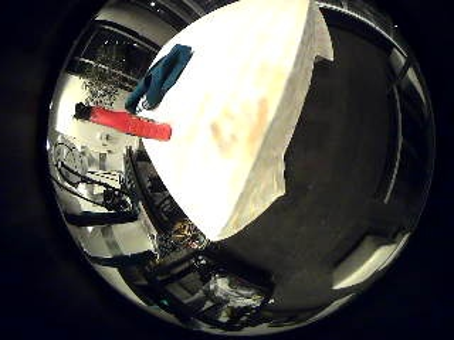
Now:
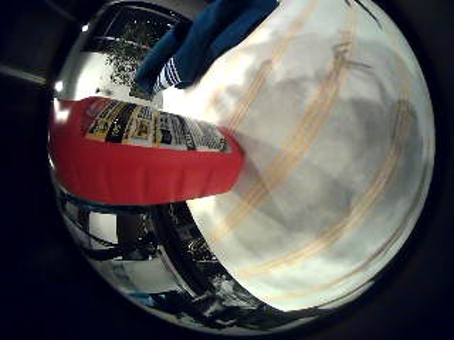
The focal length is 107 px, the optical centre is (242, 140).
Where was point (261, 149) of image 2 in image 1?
[175, 124]
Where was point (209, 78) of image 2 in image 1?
[162, 103]
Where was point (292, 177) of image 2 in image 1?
[180, 128]
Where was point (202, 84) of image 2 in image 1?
[159, 107]
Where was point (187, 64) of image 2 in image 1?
[152, 98]
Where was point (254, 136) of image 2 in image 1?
[174, 121]
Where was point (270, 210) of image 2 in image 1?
[177, 141]
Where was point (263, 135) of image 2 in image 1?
[175, 120]
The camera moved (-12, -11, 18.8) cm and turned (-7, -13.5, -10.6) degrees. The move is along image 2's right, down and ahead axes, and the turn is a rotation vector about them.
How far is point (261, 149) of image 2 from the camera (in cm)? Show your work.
Same point in image 1: (175, 124)
Lens distortion: too large to triangulate
Depth ≈ 9.2 cm
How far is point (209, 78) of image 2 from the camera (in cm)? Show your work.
Same point in image 1: (162, 103)
Lens distortion: too large to triangulate
Depth ≈ 17.2 cm
